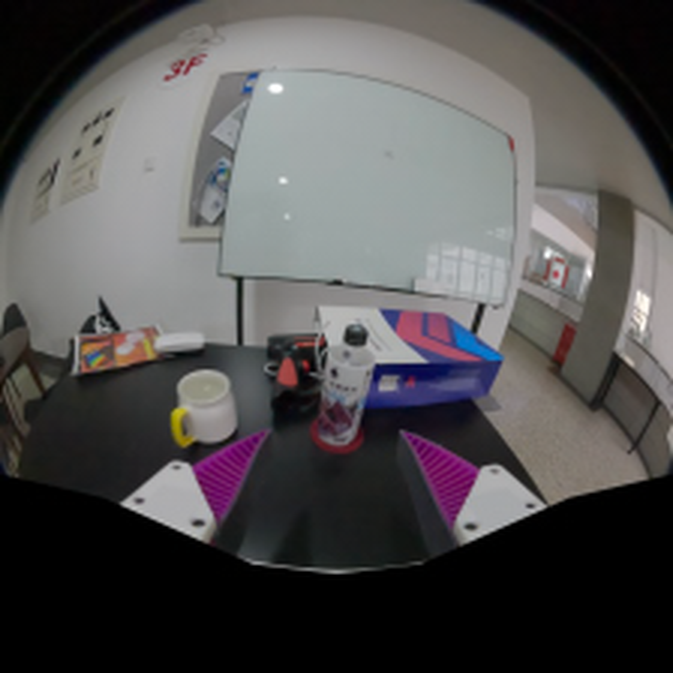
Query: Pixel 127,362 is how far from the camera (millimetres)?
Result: 465 mm
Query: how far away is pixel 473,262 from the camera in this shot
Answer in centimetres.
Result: 96.0 cm
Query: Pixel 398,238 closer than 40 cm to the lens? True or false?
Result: false
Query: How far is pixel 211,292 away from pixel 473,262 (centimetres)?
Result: 127.4 cm
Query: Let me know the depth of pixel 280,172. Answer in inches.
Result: 29.3 in
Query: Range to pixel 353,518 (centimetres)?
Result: 27.7 cm
